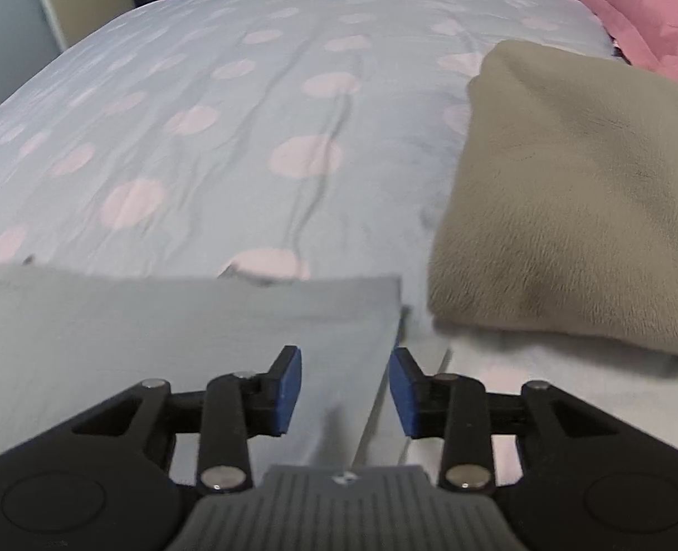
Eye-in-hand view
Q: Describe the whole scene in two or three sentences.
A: A black gripper with blue fingertips faces a bed covered in a pale blue-grey sheet with pink polka dots. A folded brownish fleece-like cloth lies on the right, and a flat grey cloth is spread out in front on the left. Some pink fabric is visible in the top right corner.
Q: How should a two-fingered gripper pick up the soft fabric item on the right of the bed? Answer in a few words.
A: Pinch a fold or edge
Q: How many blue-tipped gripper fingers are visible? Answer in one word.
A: Two
Q: What's the depth to the folded brown fleece at 622,228 (centimeters)? A rough figure will do. Write numbers in words.
A: eighteen centimetres
Q: Compute the depth of the spot at 616,355 in camera coordinates. (in centimeters) A rough figure will do. Write numbers in words.
A: twenty-one centimetres
